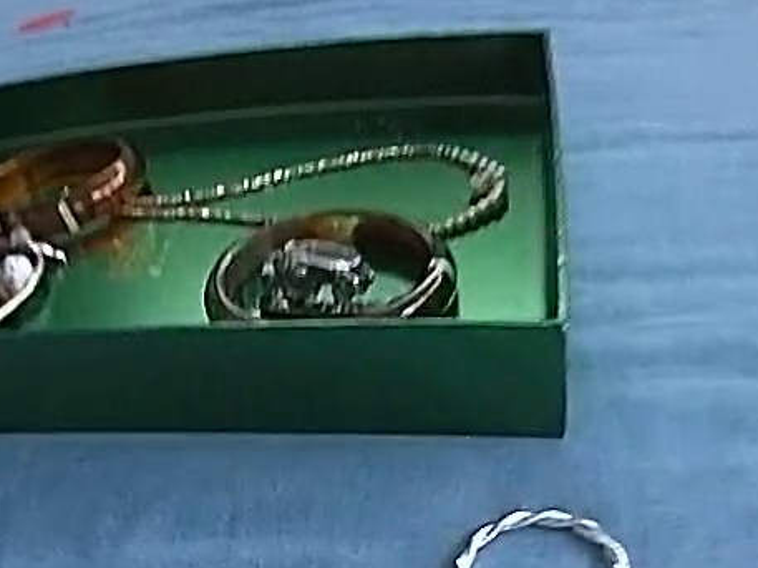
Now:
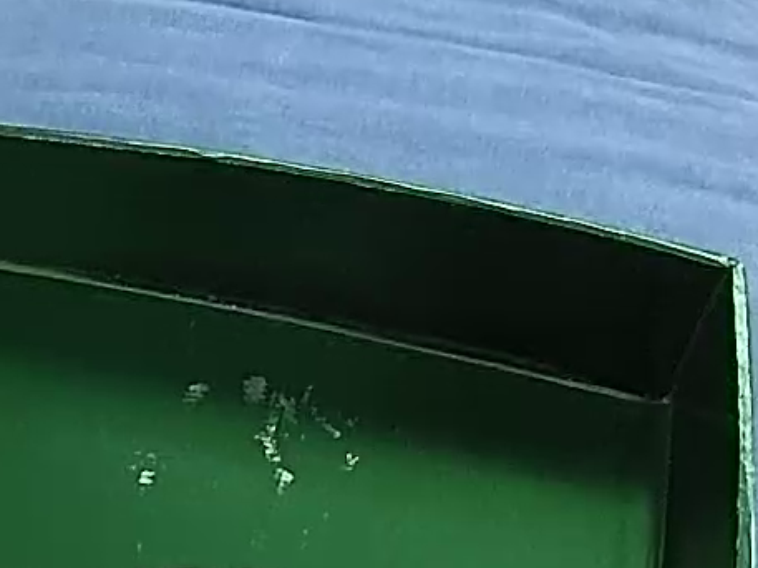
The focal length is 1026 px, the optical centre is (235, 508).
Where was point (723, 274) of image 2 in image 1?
[542, 37]
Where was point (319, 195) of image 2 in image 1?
[391, 47]
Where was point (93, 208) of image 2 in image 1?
[304, 74]
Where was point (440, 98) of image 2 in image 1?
hidden
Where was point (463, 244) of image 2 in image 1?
[447, 53]
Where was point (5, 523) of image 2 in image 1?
[297, 164]
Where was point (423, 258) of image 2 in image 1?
[434, 63]
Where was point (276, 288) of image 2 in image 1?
[381, 92]
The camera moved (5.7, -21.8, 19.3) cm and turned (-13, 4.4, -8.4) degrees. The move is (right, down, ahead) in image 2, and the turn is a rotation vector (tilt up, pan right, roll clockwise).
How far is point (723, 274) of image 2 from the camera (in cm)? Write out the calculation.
Match in image 1: (542, 37)
Lens distortion: too large to triangulate
Depth by eye ~ 13.9 cm
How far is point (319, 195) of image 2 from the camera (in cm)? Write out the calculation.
Match in image 1: (391, 47)
Lens distortion: too large to triangulate
Depth by eye ~ 15.3 cm
